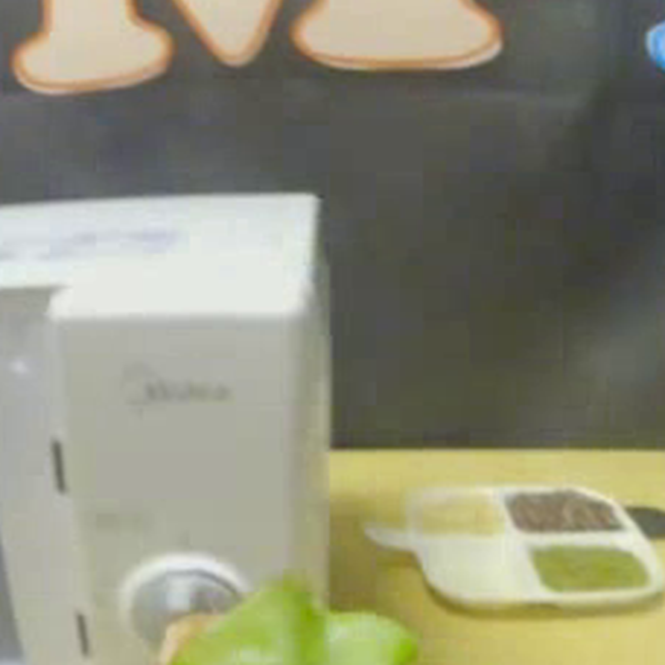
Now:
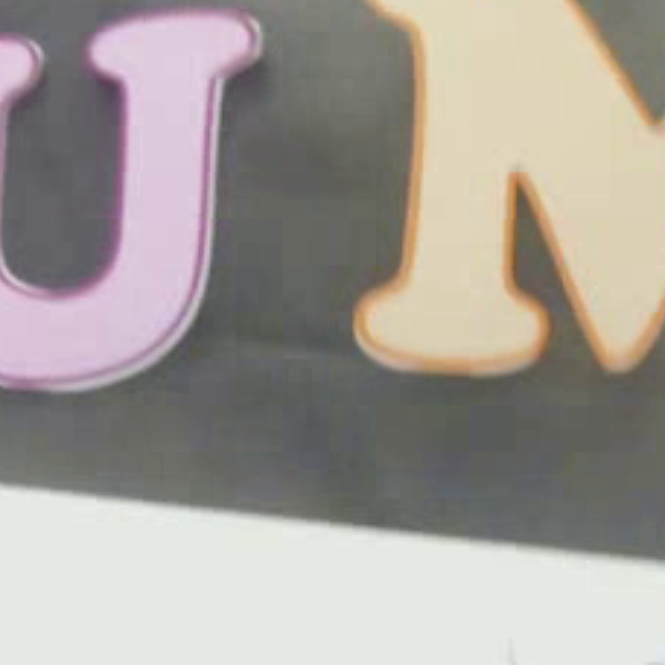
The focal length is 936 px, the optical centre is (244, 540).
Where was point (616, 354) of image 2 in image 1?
[233, 53]
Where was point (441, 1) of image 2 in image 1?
out of view
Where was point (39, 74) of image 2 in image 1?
out of view
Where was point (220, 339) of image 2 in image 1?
out of view
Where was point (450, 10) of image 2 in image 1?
out of view
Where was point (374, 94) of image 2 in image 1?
out of view
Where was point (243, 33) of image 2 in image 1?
out of view
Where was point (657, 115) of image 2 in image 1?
out of view
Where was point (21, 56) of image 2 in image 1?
out of view
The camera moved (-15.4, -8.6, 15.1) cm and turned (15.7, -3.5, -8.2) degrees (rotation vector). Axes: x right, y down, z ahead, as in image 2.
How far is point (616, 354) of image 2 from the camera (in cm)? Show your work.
Same point in image 1: (233, 53)
Lens distortion: too large to triangulate
Depth ≈ 53.7 cm
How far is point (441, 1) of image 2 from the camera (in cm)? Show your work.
Same point in image 1: out of view, so can't triangulate
Depth ≈ 51.4 cm
